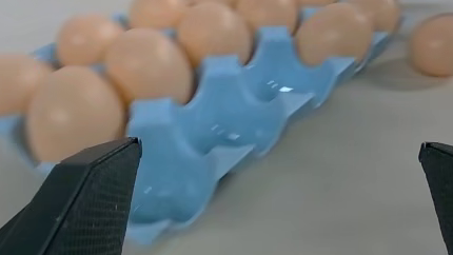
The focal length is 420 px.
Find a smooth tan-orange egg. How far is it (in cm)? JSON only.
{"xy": [446, 42], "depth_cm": 24.6}
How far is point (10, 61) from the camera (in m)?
0.186
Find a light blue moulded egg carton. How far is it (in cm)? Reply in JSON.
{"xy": [242, 108], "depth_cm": 19.7}
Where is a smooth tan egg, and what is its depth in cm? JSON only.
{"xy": [76, 113], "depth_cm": 16.8}
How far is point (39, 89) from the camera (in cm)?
17.6
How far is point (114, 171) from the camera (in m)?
0.084
